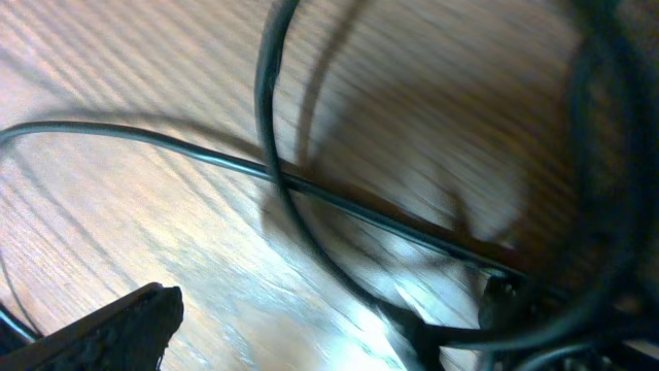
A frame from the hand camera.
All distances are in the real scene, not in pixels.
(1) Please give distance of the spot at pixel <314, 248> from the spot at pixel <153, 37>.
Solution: About 93 millimeters.
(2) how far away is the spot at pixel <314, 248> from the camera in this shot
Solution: About 114 millimeters.
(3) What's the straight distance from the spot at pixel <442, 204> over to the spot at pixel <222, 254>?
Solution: About 87 millimeters.
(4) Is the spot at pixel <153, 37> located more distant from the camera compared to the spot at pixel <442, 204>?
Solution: Yes.
